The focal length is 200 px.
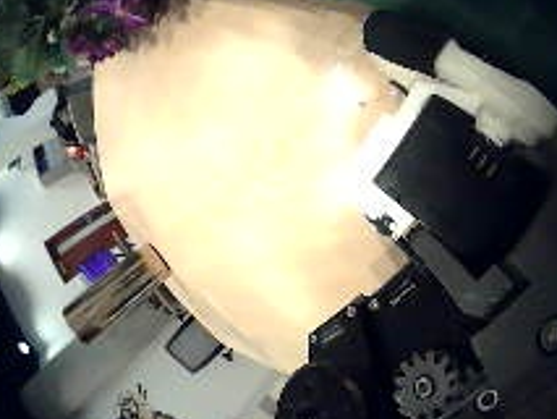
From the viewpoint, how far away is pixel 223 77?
0.096m

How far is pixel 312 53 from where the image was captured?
67 mm

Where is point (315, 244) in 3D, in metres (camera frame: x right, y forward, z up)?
(0.023, 0.124, -0.023)

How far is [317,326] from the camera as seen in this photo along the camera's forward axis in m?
0.182

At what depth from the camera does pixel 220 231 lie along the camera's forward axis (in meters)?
0.186

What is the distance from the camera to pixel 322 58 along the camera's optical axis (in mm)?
66

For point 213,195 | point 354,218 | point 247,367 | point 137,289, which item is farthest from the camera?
point 247,367

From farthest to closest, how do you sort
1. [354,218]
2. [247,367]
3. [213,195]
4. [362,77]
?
[247,367] → [213,195] → [354,218] → [362,77]

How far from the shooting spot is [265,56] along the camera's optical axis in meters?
0.078

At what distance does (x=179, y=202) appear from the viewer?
21.1 centimetres

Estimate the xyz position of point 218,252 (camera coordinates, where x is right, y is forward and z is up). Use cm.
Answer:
(-6.7, 21.5, -4.9)

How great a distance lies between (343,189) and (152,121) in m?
0.186

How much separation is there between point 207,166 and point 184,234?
14.5cm

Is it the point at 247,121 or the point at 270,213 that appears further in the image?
the point at 270,213

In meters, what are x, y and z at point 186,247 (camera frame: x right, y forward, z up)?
(-0.134, 0.273, -0.056)

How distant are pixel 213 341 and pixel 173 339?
39.1 centimetres

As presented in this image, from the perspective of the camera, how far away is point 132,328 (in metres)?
1.758

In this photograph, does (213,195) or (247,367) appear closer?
(213,195)

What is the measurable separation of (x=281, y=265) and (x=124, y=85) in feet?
0.858

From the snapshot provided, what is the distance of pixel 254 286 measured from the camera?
20.9 cm

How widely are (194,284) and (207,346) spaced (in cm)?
187.6

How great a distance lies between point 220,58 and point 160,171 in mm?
155
